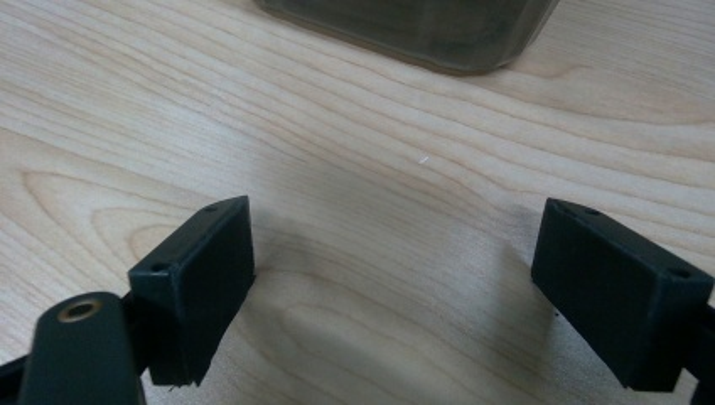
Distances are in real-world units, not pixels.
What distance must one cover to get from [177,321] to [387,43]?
12.2 centimetres

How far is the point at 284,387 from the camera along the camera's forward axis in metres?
0.09

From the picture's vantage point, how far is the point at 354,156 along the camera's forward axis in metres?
0.12

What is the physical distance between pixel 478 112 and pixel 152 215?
4.41 inches

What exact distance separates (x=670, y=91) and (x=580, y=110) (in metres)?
0.04

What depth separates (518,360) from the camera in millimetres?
91

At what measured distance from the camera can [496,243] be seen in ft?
0.34

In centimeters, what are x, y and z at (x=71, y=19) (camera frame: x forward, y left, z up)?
(15.4, 12.0, 7.8)

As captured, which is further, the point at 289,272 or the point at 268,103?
the point at 268,103

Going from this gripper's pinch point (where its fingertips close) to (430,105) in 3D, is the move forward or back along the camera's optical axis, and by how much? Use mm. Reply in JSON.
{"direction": "forward", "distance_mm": 18}

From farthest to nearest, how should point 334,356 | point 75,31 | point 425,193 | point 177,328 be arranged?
point 75,31 > point 425,193 > point 334,356 > point 177,328

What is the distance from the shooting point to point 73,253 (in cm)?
10.5

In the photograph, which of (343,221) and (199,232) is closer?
(199,232)

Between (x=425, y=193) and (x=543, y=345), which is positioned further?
(x=425, y=193)

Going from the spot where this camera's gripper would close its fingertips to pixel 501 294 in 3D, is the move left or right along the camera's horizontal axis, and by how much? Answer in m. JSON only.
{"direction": "right", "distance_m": 0.030}

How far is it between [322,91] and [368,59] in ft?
0.08

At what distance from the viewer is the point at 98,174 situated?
117 mm

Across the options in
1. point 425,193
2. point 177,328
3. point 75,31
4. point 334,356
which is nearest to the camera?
point 177,328

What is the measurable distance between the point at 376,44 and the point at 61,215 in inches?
4.85

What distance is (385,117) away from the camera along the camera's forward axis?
0.13 m

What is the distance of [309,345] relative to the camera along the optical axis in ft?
0.30

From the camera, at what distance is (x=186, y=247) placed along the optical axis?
66mm

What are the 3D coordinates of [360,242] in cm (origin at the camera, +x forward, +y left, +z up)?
(10.6, -0.1, -1.1)

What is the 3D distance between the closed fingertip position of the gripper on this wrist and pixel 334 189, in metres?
0.02

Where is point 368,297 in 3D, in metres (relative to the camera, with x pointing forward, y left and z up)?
(0.098, -0.003, -0.025)

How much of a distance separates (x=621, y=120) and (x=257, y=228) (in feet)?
0.42

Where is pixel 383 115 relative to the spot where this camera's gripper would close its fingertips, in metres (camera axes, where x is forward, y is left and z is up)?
(0.016, -0.001, 0.039)
